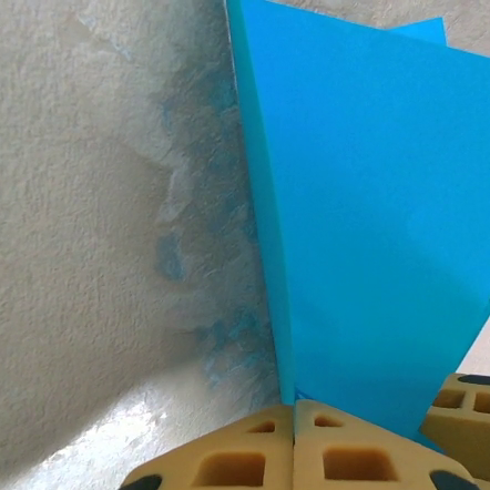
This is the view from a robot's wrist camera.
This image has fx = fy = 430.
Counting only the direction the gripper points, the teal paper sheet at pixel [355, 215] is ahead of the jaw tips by 3.0 cm.
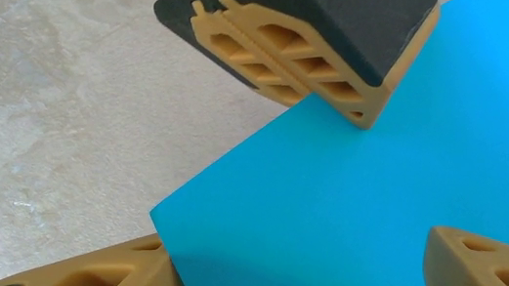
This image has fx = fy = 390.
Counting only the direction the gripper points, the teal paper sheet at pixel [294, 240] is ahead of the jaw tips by 0.5 cm.
